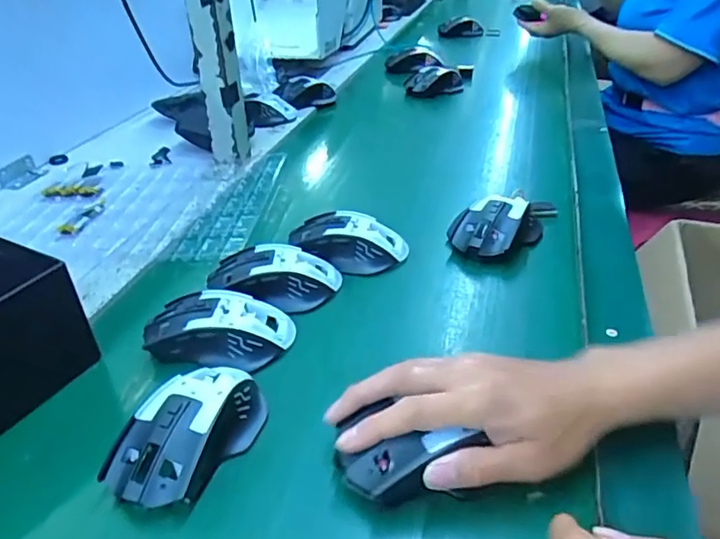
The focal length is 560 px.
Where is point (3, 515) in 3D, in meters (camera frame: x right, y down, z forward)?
(-0.216, 0.149, 0.337)

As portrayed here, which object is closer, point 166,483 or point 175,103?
point 166,483

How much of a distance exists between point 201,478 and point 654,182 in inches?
41.75

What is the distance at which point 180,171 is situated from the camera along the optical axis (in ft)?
2.397

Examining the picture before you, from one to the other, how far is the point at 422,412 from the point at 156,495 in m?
0.159

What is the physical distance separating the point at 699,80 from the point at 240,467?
1065 mm

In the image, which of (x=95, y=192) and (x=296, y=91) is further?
(x=296, y=91)

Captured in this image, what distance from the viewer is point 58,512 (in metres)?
0.350

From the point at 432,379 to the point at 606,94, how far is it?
116.4cm

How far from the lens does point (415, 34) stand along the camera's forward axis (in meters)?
1.517

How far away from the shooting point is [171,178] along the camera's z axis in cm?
71.0

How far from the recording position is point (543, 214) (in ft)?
1.992

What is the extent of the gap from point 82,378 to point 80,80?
24.60 inches

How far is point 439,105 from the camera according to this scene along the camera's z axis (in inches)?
39.46

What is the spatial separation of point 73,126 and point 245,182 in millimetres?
422

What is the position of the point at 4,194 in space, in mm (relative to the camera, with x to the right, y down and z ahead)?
(-444, -93, 693)

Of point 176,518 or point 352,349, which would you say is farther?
point 352,349

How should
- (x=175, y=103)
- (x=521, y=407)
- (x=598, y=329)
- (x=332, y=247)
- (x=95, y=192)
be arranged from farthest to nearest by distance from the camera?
(x=175, y=103) > (x=95, y=192) > (x=332, y=247) > (x=598, y=329) > (x=521, y=407)

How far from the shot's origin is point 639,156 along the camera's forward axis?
1.130 metres

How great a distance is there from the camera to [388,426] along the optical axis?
1.046 ft

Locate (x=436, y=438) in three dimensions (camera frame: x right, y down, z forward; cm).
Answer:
(4.4, 9.6, 31.9)

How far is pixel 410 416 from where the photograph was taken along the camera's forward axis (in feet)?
1.043

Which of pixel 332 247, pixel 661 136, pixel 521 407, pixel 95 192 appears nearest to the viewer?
pixel 521 407
